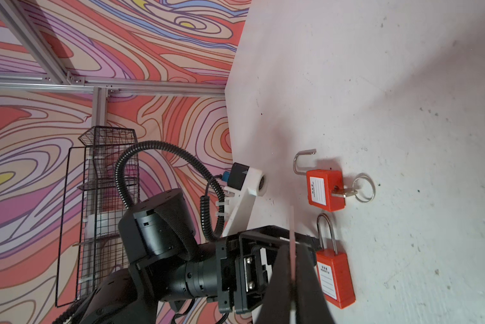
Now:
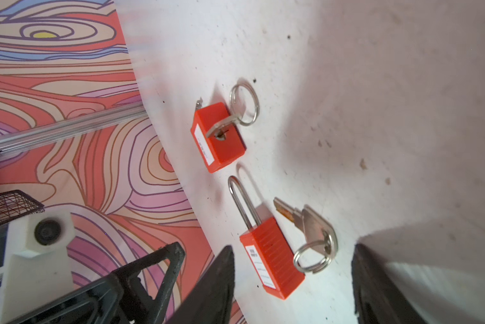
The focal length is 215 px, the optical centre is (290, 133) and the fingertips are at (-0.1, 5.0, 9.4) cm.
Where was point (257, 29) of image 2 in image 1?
[397, 169]
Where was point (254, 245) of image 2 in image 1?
[330, 266]
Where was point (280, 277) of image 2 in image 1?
[342, 294]
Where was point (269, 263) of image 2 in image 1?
[338, 283]
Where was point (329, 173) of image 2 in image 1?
[411, 261]
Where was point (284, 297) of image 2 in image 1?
[341, 307]
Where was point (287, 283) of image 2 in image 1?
[345, 300]
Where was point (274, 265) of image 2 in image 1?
[340, 285]
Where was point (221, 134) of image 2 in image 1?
[336, 192]
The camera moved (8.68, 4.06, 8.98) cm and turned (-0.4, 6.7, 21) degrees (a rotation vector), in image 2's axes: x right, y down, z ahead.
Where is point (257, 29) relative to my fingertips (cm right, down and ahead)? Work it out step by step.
Match in image 1: (397, 169)
Lens distortion: small
Without the rotation = (397, 169) rotated by (0.4, -6.7, -21) degrees = (373, 131)
Disparity in x = 373 - 257 = 116 px
Pixels from centre = 373 - 290 = 83 px
Depth = (focal length × move right - pixels from centre × move ahead) / disparity = (215 × 8.68 - 83 × 8.98) / 116 = (1866.2 - 745.34) / 116 = 1120.86 / 116 = 9.7 cm
Right of the camera ≈ -1.4 cm
Down from the camera ≈ -4.3 cm
Offset = (right, down, depth) - fingertips = (-1.4, -4.3, 9.7) - (-0.1, 5.0, 9.4) = (-1.3, -9.3, 0.3) cm
If I closed now, would that point be between the fingertips? no
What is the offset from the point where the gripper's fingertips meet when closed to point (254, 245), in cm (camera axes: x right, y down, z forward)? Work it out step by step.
Match in image 1: (330, 266)
Lens distortion: small
Without the rotation = (330, 266) rotated by (0.4, -6.7, -21) degrees = (348, 242)
Disparity in x = 348 - 254 = 94 px
Pixels from centre = 348 - 290 = 58 px
Depth = (focal length × move right - pixels from centre × move ahead) / disparity = (215 × 8.68 - 58 × 8.98) / 94 = (1866.2 - 520.84) / 94 = 1345.36 / 94 = 14.3 cm
Right of the camera ≈ -2.4 cm
Down from the camera ≈ 7.0 cm
Offset = (right, down, depth) - fingertips = (-2.4, 7.0, 14.3) - (-0.1, 5.0, 9.4) = (-2.3, 2.0, 4.9) cm
If I closed now, would that point be between the fingertips? no
